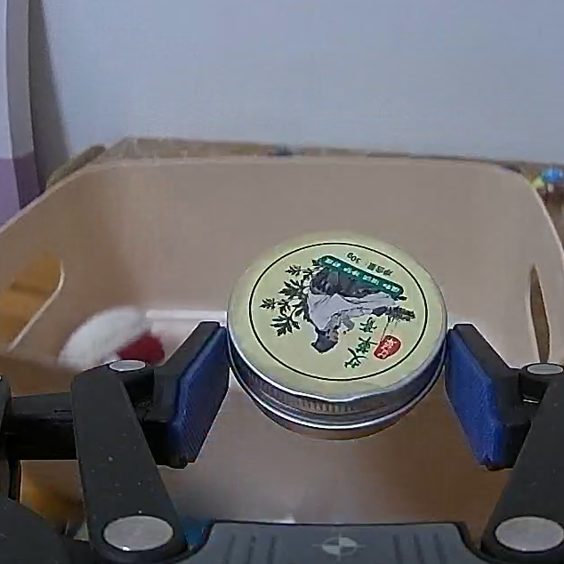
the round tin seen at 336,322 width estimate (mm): 44
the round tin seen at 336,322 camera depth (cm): 13.6
